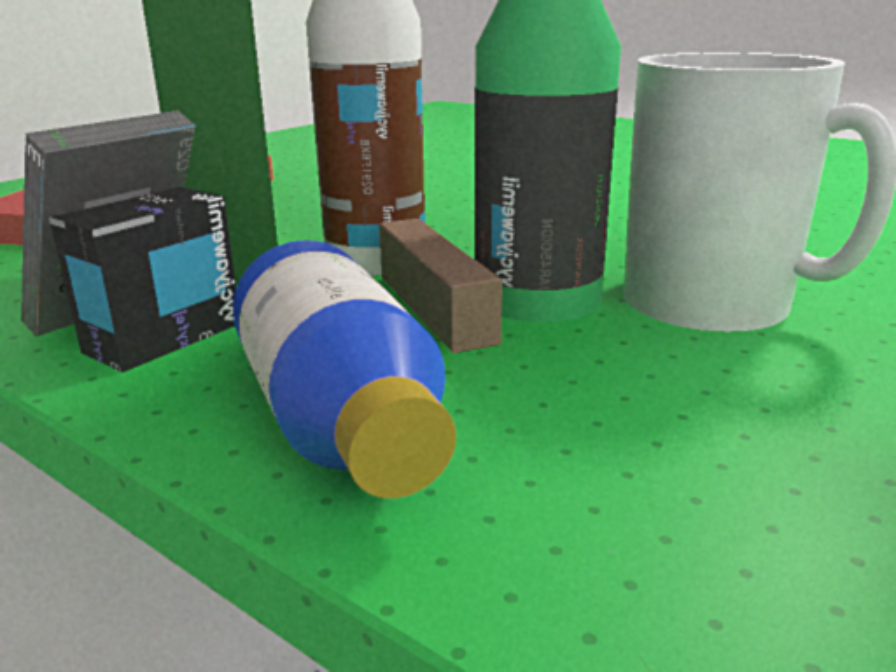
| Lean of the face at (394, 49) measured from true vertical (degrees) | 0 |
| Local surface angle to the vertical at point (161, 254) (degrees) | 0 |
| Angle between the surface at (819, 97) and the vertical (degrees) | 1 |
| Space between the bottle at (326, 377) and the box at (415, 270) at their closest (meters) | 0.030 |
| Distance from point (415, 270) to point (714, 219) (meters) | 0.127 |
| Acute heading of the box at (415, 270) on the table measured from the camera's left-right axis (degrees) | 68 |
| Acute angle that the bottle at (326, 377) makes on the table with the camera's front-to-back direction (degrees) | 23 |
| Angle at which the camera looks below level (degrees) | 25 |
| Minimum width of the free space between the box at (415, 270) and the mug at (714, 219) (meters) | 0.072 |
